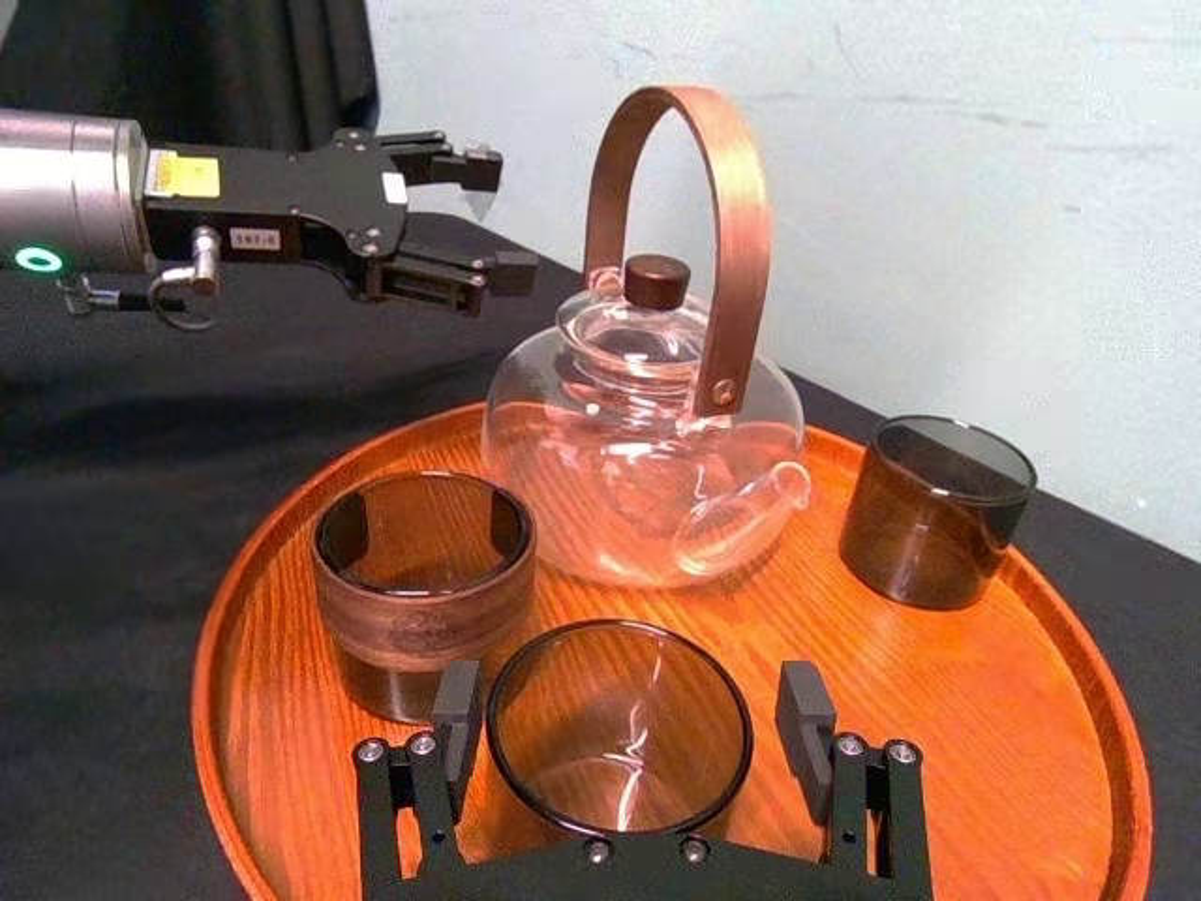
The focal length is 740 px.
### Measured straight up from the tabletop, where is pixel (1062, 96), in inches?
7.5 inches

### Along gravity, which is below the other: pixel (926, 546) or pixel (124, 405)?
pixel (124, 405)

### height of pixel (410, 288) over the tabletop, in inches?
4.1 inches

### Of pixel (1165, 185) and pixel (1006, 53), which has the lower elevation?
pixel (1165, 185)

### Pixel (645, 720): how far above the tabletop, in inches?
1.9 inches

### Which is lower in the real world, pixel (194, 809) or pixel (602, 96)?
pixel (194, 809)

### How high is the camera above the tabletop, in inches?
8.2 inches

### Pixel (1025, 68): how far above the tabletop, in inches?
7.9 inches

